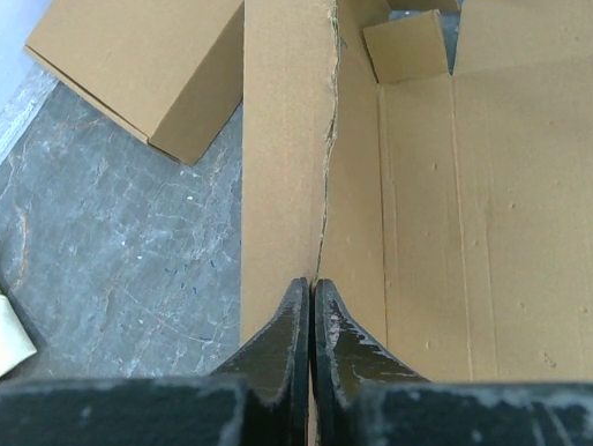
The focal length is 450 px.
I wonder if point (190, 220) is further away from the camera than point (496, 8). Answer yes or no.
Yes.

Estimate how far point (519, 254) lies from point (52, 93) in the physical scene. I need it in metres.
0.487

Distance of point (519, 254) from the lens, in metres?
0.303

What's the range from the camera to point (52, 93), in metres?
0.495

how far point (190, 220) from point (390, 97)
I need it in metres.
0.201

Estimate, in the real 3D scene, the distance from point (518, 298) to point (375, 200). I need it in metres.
0.120

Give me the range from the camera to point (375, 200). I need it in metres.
0.334

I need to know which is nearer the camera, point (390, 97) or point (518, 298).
point (518, 298)

